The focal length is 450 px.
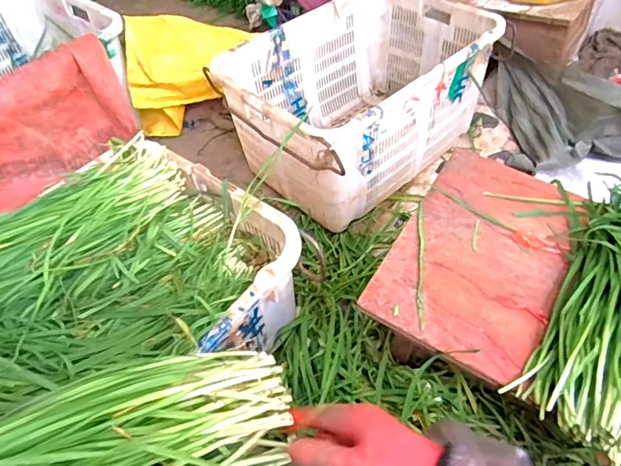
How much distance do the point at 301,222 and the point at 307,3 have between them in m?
0.97

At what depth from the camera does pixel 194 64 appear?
1.42m

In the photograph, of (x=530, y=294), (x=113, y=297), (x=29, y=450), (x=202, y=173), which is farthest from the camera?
(x=202, y=173)

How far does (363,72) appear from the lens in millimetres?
1589

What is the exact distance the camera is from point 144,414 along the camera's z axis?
1.179 ft

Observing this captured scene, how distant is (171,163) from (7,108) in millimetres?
514

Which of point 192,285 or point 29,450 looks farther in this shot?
point 192,285

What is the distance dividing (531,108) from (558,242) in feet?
2.91

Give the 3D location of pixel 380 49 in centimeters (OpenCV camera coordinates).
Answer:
(24.3, -64.3, 156.7)

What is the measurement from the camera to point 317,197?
1119mm

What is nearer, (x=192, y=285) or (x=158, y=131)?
(x=192, y=285)

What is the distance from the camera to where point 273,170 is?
1216 millimetres

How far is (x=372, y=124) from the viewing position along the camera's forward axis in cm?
97.3

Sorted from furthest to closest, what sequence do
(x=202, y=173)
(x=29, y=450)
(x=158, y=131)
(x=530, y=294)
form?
1. (x=158, y=131)
2. (x=202, y=173)
3. (x=530, y=294)
4. (x=29, y=450)

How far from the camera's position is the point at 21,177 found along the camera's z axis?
1150 mm

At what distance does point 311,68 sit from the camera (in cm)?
141.7

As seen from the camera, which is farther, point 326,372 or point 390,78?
point 390,78

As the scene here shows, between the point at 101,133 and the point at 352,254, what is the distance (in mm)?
783

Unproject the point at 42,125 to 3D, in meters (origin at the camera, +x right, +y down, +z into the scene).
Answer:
(-0.657, -0.264, 1.126)

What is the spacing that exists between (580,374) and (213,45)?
1332 millimetres

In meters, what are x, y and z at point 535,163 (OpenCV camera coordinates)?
(0.632, -0.194, 1.251)

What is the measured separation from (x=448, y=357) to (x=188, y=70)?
119.5 cm

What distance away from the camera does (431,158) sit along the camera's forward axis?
1.33 meters
